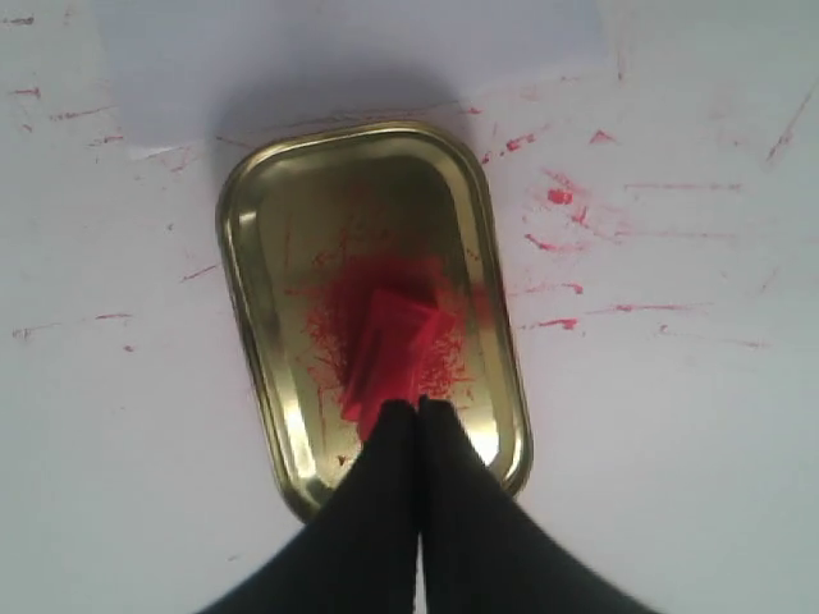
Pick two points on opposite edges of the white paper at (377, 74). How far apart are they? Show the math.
Real size ~ 13.2 cm
Edge pixels: (111, 74), (530, 74)
Size in pixels = 530 - 111 = 419 px
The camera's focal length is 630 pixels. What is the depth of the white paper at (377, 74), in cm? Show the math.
Depth = focal length * real size / size in pixels = 630 * 13.2 / 419 = 19.8 cm
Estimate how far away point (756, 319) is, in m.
0.204
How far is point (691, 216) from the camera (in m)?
0.201
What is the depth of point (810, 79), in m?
0.193
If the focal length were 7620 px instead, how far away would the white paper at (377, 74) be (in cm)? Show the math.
Depth = focal length * real size / size in pixels = 7620 * 13.2 / 419 = 240.1 cm
